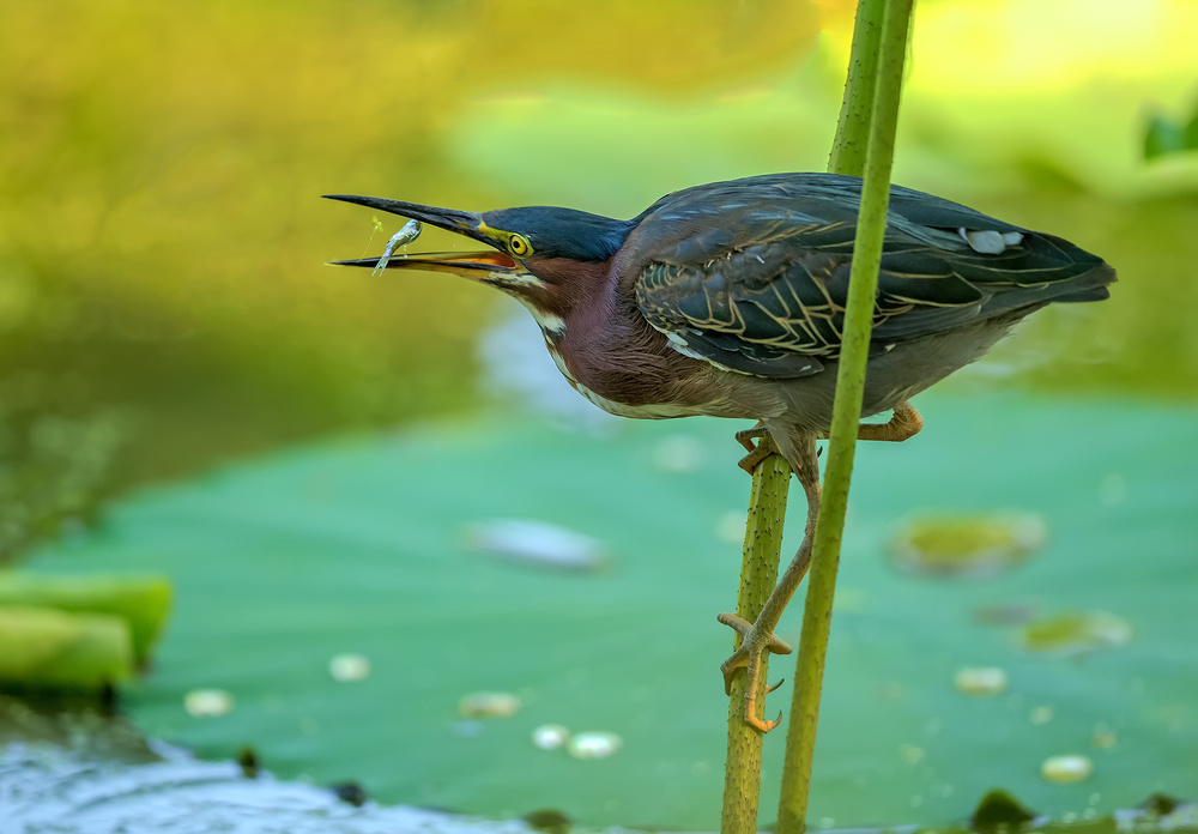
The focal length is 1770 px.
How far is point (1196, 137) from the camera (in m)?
1.077
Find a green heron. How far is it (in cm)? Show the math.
Pixel: (760, 312)
Opposite edges: (346, 264), (1107, 294)
Apparent size = sqrt((1107 - 346)**2 + (294 - 264)**2) = 762 px
Real size ~ 37.0 cm
Distance from the camera = focal length * real size / apparent size = 1770 * 37.0 / 762 = 85.9 cm
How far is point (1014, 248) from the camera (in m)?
0.850
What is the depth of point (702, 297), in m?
0.856
